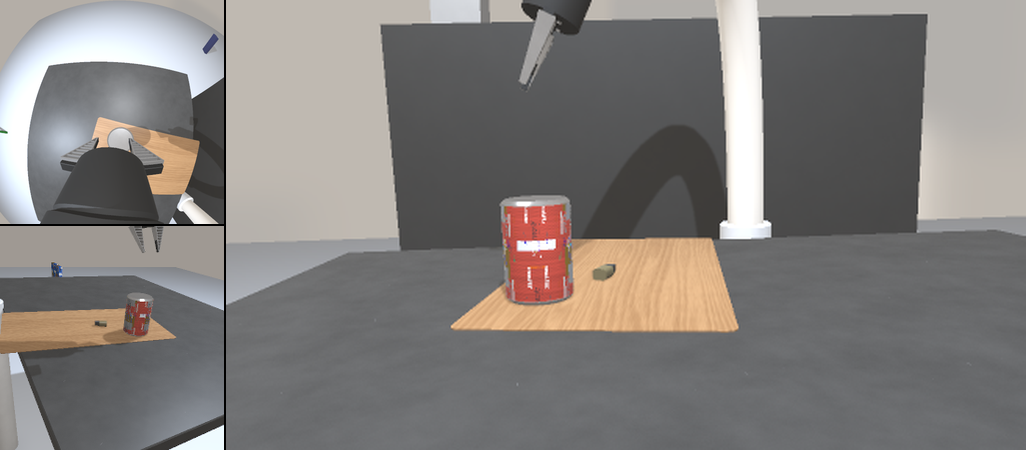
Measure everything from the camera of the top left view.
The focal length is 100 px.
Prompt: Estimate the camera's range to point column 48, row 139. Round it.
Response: The camera is 40 centimetres from point column 48, row 139.

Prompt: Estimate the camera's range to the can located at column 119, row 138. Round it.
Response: The camera is 26 centimetres from the can located at column 119, row 138.

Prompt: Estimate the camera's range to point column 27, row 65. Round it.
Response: The camera is 149 centimetres from point column 27, row 65.

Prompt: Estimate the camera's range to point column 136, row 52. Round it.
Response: The camera is 123 centimetres from point column 136, row 52.

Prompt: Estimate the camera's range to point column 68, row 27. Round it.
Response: The camera is 166 centimetres from point column 68, row 27.

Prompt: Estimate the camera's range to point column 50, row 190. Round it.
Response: The camera is 33 centimetres from point column 50, row 190.

